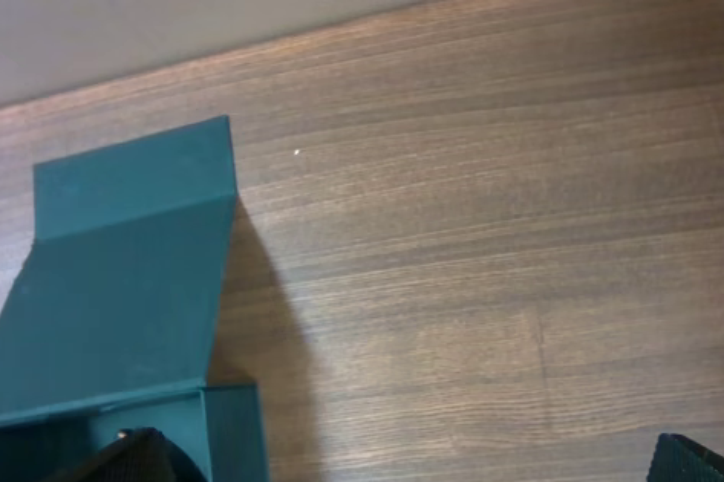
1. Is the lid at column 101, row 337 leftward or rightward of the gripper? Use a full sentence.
Aligning the TCP with the lid at column 101, row 337 requires a shift to the left.
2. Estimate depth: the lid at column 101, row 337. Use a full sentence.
From the lens, the lid at column 101, row 337 is about 369 millimeters away.
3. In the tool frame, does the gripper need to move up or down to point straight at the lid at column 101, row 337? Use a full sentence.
To aim directly at the lid at column 101, row 337, the end effector must shift, in its own frame, down.
